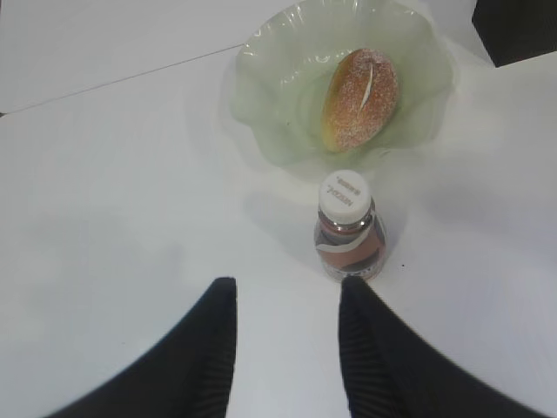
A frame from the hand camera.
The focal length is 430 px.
- What is the distance between the camera and the pen holder? Answer in a sentence.
- The camera is separated from the pen holder by 408 mm.
- From the camera's point of view, which is nearer: the coffee bottle or the green plate? Answer in a sentence.
- Of the coffee bottle and the green plate, the lower depth value goes to the coffee bottle.
- Can you estimate how wide the bread actually is? Answer in a sentence.
- Measured across, the bread comes to 66 mm.
